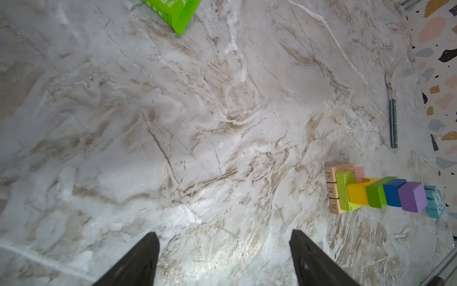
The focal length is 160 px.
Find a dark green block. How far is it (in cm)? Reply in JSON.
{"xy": [375, 190], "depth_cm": 23.4}
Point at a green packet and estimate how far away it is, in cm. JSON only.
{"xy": [176, 11], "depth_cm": 20.3}
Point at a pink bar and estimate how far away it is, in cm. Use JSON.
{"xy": [359, 172], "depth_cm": 28.8}
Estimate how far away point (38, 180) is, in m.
0.15
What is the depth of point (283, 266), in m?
0.24
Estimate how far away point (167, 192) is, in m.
0.19
